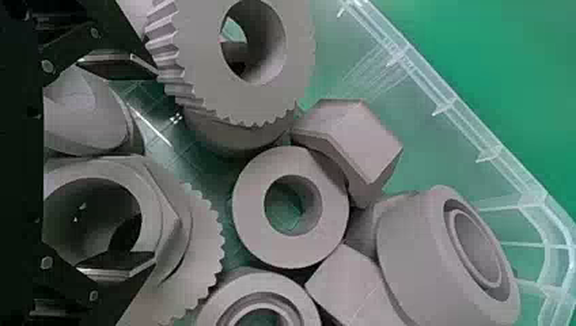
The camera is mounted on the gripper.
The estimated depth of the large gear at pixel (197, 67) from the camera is 16.4 cm.
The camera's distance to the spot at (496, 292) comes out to 19.5 cm.
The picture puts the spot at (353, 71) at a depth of 22.8 cm.
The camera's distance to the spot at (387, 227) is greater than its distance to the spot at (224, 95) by 4.0 cm.
